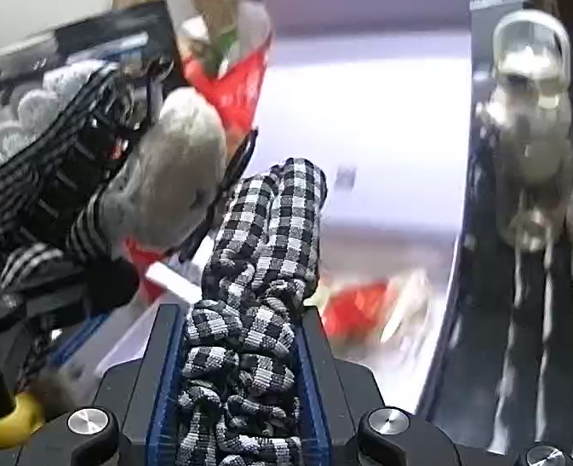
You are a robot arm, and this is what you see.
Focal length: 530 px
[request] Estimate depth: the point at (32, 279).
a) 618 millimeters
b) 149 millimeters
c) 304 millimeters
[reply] b)
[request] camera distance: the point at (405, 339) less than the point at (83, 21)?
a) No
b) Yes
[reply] b)
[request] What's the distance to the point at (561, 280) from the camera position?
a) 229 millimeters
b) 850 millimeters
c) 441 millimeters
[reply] c)
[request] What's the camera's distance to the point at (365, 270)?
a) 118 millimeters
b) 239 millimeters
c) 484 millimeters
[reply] c)
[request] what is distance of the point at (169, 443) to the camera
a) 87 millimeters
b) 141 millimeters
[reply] a)
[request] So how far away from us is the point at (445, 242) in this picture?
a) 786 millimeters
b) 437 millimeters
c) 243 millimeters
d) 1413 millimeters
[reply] b)
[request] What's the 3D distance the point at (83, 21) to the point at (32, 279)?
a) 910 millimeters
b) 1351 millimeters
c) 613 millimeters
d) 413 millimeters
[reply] d)
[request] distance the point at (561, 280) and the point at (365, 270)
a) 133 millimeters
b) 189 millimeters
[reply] b)
